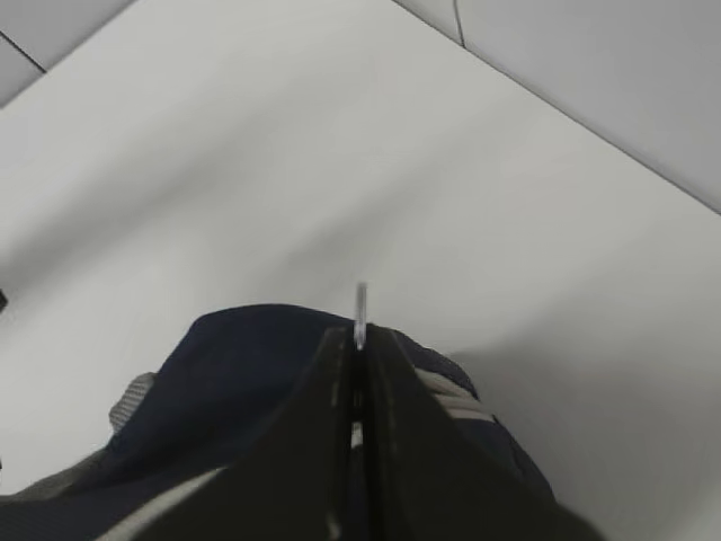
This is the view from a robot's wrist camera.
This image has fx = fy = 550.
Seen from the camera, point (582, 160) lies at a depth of 0.387m.
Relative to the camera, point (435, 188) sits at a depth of 0.418m.
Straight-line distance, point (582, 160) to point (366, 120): 0.181m.
